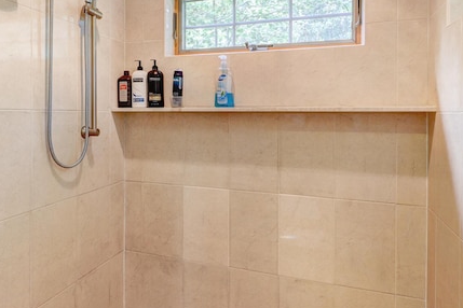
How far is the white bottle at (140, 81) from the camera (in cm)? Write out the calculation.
Endpoints: (139, 60), (139, 107)
True span ≈ 25.0 cm
Span in pixels = 107 - 60 = 47 px
Focal length ≈ 320 px
Depth = focal length × true span / span in pixels = 320 × 25.0 / 47 = 170.2 cm
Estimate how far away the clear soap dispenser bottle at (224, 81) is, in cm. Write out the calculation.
Endpoints: (224, 55), (224, 107)
True span ≈ 26.2 cm
Span in pixels = 107 - 55 = 52 px
Depth = focal length × true span / span in pixels = 320 × 26.2 / 52 = 161.2 cm
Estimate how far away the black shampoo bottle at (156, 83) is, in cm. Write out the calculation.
Endpoints: (155, 59), (155, 107)
True span ≈ 25.6 cm
Span in pixels = 107 - 59 = 48 px
Depth = focal length × true span / span in pixels = 320 × 25.6 / 48 = 170.7 cm
